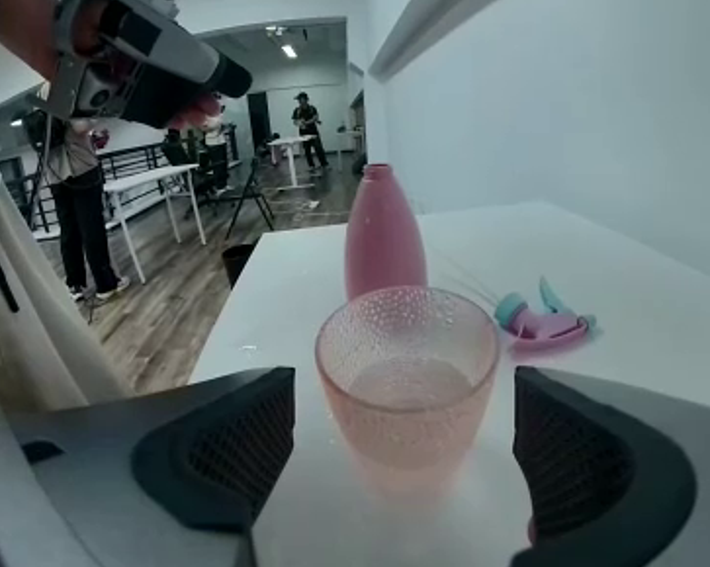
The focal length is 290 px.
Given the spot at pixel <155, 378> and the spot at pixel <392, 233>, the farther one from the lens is the spot at pixel <155, 378>.
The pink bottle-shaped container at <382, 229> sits 25cm from the camera.
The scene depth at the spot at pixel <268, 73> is 421cm.
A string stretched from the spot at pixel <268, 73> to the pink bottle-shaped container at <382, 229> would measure 547cm.
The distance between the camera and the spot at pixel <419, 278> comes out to 27cm.
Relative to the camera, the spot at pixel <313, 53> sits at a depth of 410cm.
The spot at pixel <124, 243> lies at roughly 303cm from the camera.
